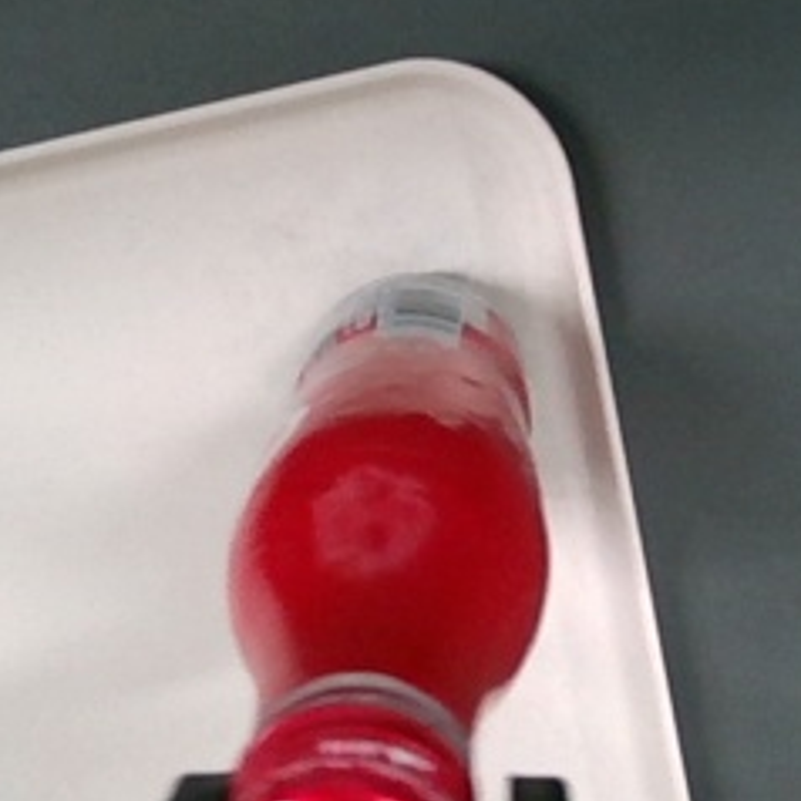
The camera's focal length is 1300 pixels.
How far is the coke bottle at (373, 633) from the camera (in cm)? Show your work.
True span: about 4.3 cm
Edge pixels: (238, 630), (534, 638)
Span in the image = sqrt((534 - 238)^2 + (638 - 630)^2) = 296 px
Depth = focal length * true span / span in the image = 1300 * 4.3 / 296 = 18.9 cm
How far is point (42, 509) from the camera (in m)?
0.327
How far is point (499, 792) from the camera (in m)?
0.329
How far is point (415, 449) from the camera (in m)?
0.194
